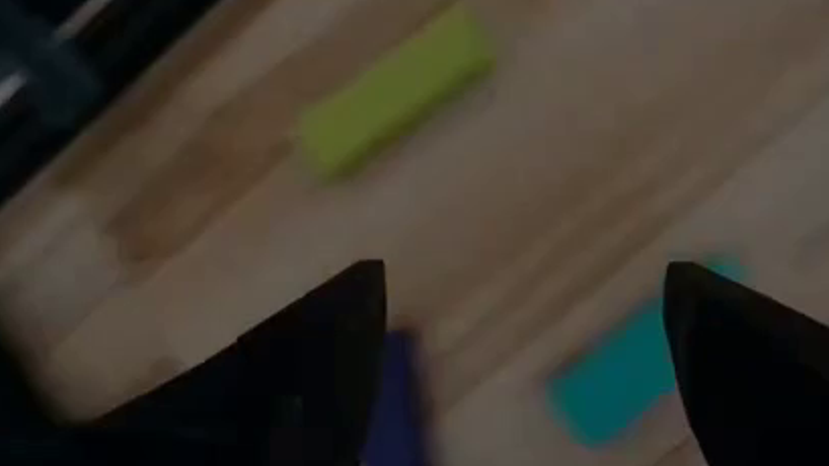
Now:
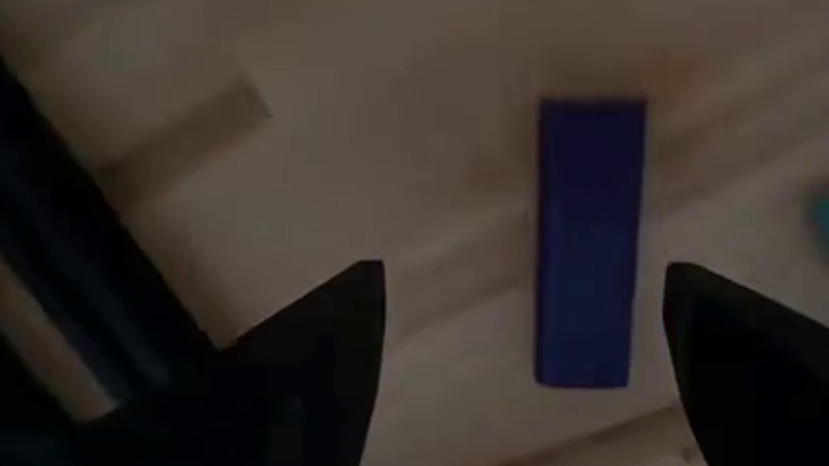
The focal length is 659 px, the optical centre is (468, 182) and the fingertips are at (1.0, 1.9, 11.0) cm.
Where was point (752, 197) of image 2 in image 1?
[505, 388]
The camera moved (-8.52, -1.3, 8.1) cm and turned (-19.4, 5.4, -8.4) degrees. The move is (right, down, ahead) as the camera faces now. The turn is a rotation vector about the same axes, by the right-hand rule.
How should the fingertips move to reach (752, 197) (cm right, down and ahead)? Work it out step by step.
Match in image 1: (505, 388)
Lens distortion: small
With the camera's turn undone = (505, 388) rotated by (19.4, -5.4, 8.4) degrees = (429, 158)
Parallax in x = 429 - 752 = -323 px
Pixels from centre = 429 - 468 = -39 px
Depth = (focal length · move right - pixels from centre · move ahead) / parallax = (659 · (-8.52) - (-39) · 8.1) / (-323) = (-5614.68 - (-315.9)) / (-323) = -5298.78 / (-323) = 16.4 cm
Right of the camera = (x - centre x) · depth / focal length = (752 - 468) · 16.4 / 659 = 7.1 cm
Down from the camera = (y - centre y) · depth / focal length = (197 - 182) · 16.4 / 659 = 0.4 cm
Offset = (right, down, depth) - fingertips = (7.1, 0.4, 16.4) - (1.0, 1.9, 11.0) = (6.1, -1.5, 5.4) cm
Between the fingers? no
